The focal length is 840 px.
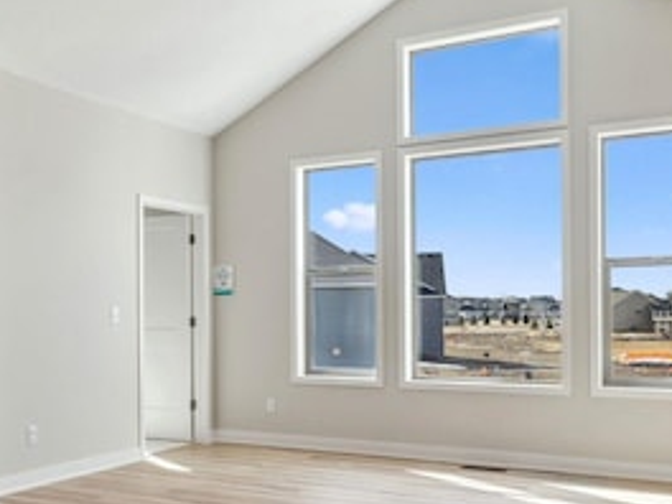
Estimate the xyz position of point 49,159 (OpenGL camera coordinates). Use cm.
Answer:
(-202, 66, -573)

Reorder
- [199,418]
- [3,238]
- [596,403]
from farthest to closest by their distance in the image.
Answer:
[199,418]
[596,403]
[3,238]

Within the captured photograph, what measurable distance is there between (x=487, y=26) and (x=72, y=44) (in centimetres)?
318

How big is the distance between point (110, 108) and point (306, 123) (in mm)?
1770

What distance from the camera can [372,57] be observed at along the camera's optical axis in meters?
7.16

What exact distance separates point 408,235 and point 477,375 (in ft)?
4.10

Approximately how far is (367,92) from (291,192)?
1.04m

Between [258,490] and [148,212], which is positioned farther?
[148,212]

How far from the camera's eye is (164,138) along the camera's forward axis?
7.03 m

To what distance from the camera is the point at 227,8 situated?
5.94 m

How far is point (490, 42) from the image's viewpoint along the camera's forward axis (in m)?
6.88

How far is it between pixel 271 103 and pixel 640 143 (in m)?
3.00

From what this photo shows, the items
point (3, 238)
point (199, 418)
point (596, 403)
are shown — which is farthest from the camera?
point (199, 418)

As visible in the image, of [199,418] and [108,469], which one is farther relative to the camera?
[199,418]

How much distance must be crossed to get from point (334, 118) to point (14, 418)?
3.65 meters

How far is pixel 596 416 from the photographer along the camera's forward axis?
6261mm

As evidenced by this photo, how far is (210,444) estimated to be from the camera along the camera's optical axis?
740cm

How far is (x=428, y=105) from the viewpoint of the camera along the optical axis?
23.1 ft

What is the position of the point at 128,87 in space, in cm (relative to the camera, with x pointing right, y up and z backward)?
(-158, 123, -625)

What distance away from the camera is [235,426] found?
24.6 feet

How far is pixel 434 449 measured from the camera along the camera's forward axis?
6.72 metres

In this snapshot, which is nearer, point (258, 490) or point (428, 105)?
point (258, 490)

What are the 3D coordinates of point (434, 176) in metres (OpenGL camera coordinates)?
(0.76, 0.60, -7.04)
